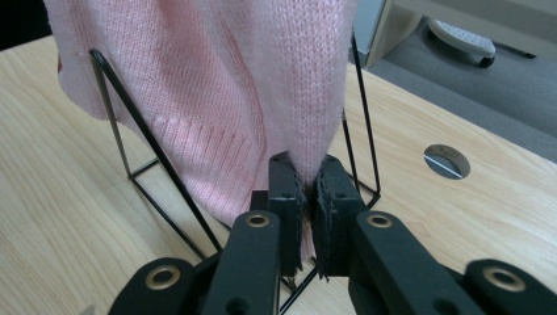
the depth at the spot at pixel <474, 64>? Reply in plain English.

1514 mm, roughly.

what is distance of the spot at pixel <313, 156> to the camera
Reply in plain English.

Roughly 91 mm from the viewpoint.

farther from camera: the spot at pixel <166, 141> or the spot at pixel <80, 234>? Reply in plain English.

Farther: the spot at pixel <80, 234>

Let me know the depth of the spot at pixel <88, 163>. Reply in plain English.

Close to 290 mm.

